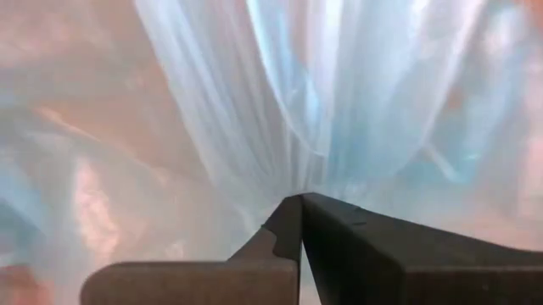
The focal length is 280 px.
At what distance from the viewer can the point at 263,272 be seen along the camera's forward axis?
0.036 m

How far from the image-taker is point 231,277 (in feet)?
0.116

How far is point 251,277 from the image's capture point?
0.117 feet

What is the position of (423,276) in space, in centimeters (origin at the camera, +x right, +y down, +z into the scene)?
(2.3, 1.8, 4.1)

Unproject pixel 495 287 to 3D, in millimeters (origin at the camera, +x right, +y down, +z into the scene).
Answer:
(32, 19, 39)

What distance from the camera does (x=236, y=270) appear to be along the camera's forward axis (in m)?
0.035

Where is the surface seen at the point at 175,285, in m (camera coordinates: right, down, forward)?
(-0.013, 0.017, 0.036)

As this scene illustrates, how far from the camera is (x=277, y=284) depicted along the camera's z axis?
3.6cm

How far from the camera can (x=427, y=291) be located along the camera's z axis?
0.041 meters

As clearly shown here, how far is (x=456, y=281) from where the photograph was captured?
0.129 ft

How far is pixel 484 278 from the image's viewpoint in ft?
0.127

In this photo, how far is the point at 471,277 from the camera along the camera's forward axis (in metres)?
0.039
